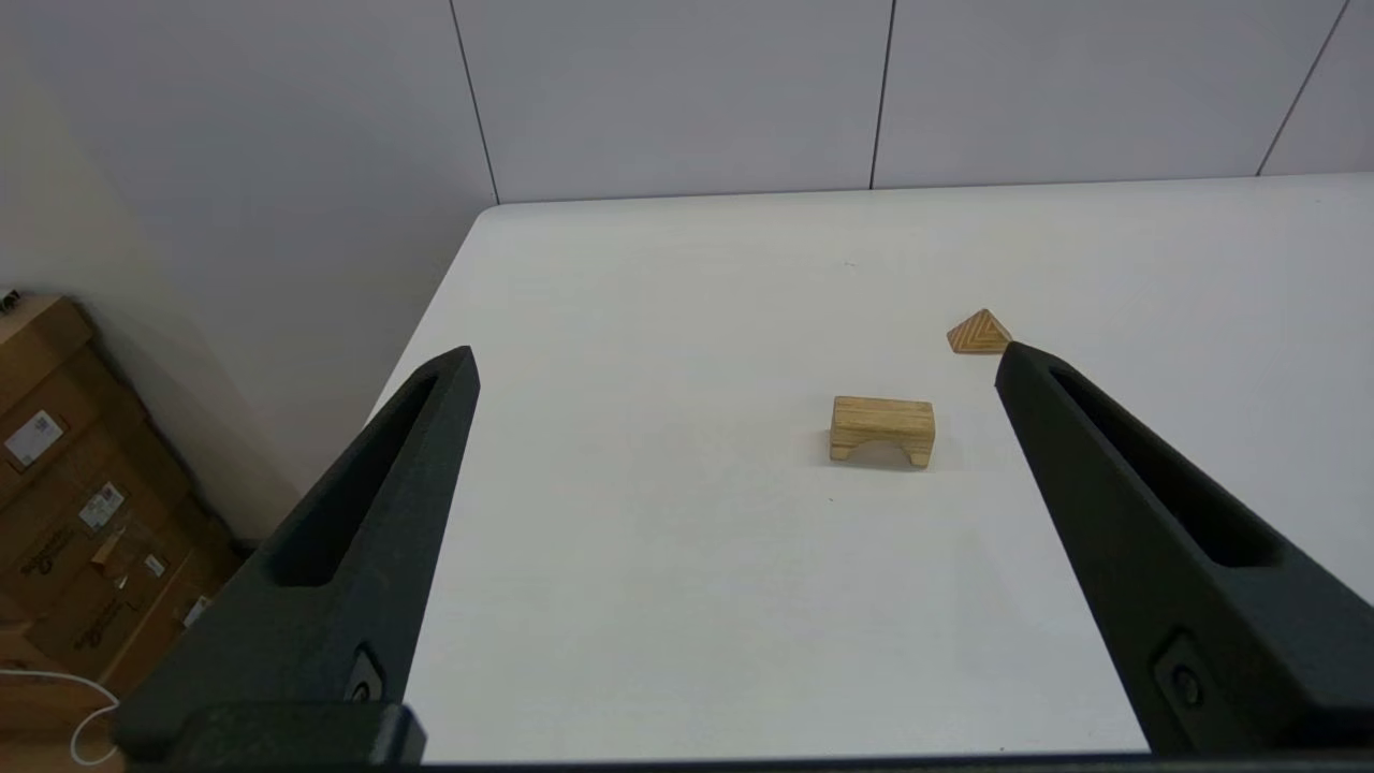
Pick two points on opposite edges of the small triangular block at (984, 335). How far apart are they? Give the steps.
Physical span ≈ 3.7 cm
Edge pixels: (958, 353), (1001, 324)
Apparent span = sqrt((1001 - 958)^2 + (353 - 324)^2) = 52 px
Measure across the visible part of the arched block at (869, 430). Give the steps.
Physical span ≈ 6.1 cm
Edge pixels: (831, 427), (934, 436)
Apparent span = sqrt((934 - 831)^2 + (436 - 427)^2) = 103 px
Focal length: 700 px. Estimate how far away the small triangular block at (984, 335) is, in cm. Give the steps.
Depth = focal length * physical span / apparent span = 700 * 3.7 / 52 = 49.8 cm
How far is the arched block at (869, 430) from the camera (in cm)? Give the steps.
Depth = focal length * physical span / apparent span = 700 * 6.1 / 103 = 41.5 cm
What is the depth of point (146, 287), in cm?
91.9
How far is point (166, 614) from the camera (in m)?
1.104
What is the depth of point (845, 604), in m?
0.359
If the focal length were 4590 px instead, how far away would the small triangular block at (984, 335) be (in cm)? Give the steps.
Depth = focal length * physical span / apparent span = 4590 * 3.7 / 52 = 326.6 cm
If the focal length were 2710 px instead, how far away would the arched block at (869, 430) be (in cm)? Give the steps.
Depth = focal length * physical span / apparent span = 2710 * 6.1 / 103 = 160.5 cm
